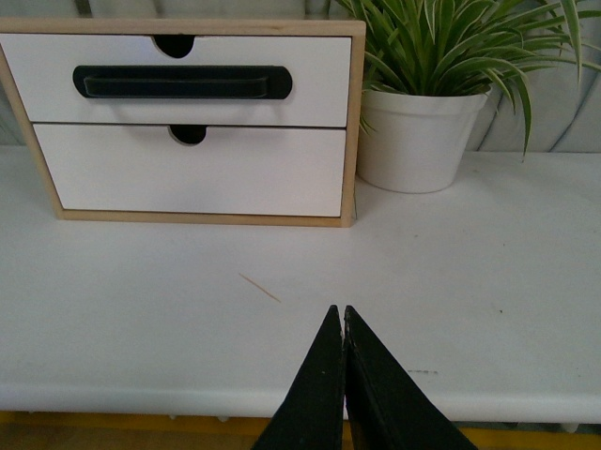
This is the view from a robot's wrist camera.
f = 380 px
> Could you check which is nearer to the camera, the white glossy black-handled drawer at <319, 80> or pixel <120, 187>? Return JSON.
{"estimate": "white glossy black-handled drawer at <319, 80>"}
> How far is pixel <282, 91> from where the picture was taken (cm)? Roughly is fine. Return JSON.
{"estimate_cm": 34}
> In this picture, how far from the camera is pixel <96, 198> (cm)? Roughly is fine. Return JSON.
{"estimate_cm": 42}
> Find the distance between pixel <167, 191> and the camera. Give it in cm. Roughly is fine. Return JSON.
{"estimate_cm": 42}
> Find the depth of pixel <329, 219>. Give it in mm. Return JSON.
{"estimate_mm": 426}
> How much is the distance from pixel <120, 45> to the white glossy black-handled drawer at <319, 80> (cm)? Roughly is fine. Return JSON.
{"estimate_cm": 18}
